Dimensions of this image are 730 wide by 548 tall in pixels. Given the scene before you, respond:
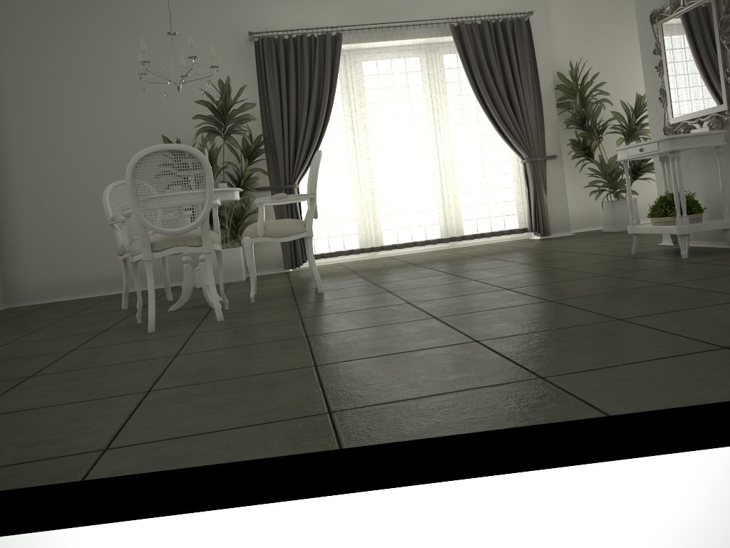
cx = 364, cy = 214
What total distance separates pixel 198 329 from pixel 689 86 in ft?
12.3

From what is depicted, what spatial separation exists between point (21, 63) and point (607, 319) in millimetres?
6597

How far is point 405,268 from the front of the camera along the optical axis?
5721 millimetres

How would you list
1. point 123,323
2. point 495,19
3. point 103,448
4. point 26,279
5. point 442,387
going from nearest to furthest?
point 103,448
point 442,387
point 123,323
point 26,279
point 495,19

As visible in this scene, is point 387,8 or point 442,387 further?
point 387,8

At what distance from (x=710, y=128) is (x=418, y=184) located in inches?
132

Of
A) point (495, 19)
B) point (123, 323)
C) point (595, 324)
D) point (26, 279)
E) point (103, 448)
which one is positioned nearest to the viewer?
point (103, 448)

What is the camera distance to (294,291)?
16.1 ft

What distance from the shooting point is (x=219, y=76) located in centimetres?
702

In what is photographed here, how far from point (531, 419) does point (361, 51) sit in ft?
20.5

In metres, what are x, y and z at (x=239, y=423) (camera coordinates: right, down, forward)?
(-0.34, 0.57, 1.71)

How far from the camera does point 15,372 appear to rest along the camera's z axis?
2879 mm

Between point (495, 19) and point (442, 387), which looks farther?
point (495, 19)

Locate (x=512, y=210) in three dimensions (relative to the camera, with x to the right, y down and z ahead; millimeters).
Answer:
(1744, -43, 7455)

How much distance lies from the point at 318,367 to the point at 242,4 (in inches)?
226

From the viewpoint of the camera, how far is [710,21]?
13.9 feet

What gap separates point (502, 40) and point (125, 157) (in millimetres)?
4428

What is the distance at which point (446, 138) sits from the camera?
7.33 meters

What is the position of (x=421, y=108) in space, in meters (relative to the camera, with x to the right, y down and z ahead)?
(0.65, -1.22, 7.25)

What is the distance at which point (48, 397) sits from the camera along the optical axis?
2.30 metres

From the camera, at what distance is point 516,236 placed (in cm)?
774

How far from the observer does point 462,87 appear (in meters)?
7.39

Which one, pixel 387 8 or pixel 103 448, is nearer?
pixel 103 448
